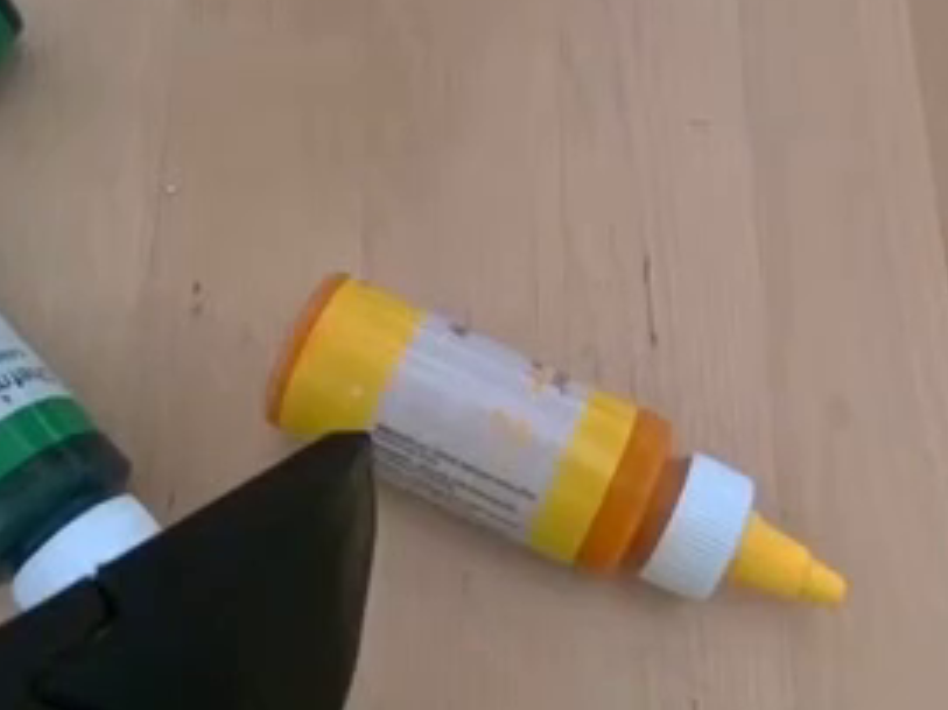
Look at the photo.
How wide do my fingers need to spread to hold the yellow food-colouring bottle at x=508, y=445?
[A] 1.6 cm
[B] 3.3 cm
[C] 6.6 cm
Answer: B
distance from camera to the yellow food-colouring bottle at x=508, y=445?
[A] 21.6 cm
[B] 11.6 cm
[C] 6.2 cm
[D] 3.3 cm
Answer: A
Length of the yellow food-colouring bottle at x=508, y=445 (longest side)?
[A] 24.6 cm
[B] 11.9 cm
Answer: B
